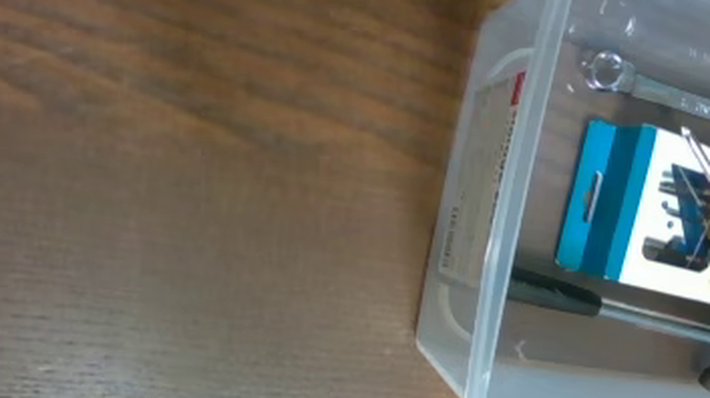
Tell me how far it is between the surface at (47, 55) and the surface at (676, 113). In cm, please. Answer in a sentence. The 3D distance between the surface at (47, 55) and the surface at (676, 113) comes to 28.8 cm.
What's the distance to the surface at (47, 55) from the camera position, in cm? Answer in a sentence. From where the picture was taken, the surface at (47, 55) is about 27.0 cm away.
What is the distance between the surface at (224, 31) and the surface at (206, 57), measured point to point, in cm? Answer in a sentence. In the real scene, the surface at (224, 31) and the surface at (206, 57) are separated by 1.3 cm, point to point.
